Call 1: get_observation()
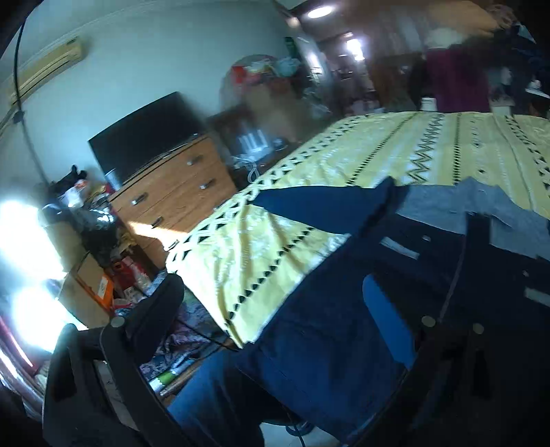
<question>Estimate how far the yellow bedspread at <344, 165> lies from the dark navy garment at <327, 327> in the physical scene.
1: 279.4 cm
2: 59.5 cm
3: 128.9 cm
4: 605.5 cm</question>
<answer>2: 59.5 cm</answer>
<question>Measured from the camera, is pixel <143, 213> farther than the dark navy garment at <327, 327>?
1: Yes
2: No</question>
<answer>1: Yes</answer>
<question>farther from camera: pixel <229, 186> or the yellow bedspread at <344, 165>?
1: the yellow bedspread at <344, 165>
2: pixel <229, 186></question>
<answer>2: pixel <229, 186></answer>
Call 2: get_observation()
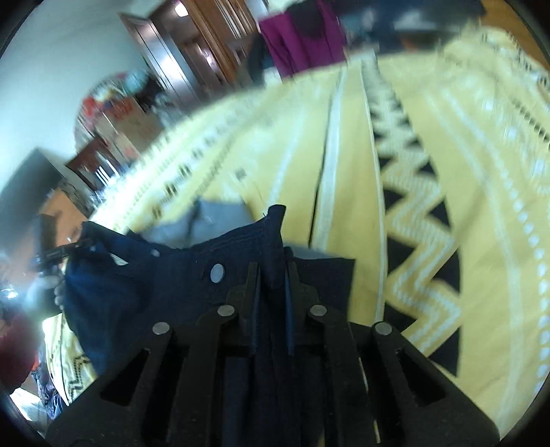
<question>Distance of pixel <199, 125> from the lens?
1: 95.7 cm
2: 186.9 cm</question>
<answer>1: 95.7 cm</answer>
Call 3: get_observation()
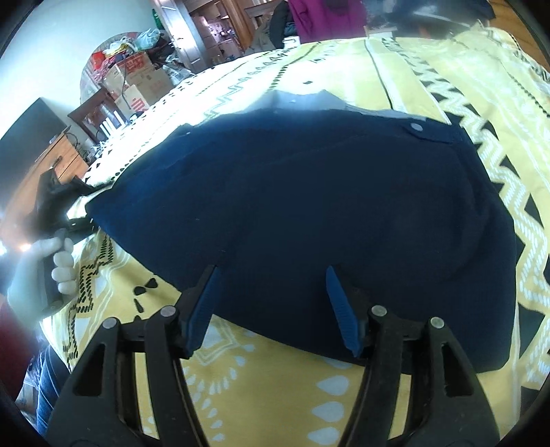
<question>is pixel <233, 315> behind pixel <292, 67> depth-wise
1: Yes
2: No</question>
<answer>2: No</answer>
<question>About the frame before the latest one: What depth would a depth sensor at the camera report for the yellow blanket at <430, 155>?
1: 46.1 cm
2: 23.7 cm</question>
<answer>2: 23.7 cm</answer>
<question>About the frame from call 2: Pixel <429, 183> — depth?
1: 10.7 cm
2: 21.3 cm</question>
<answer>2: 21.3 cm</answer>
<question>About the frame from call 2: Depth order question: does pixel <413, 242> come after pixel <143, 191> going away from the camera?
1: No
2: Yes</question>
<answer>1: No</answer>
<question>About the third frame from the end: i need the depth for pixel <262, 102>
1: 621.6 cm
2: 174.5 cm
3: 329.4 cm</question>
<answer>2: 174.5 cm</answer>
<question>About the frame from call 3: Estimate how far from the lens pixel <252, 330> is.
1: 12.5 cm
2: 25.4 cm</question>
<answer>1: 12.5 cm</answer>
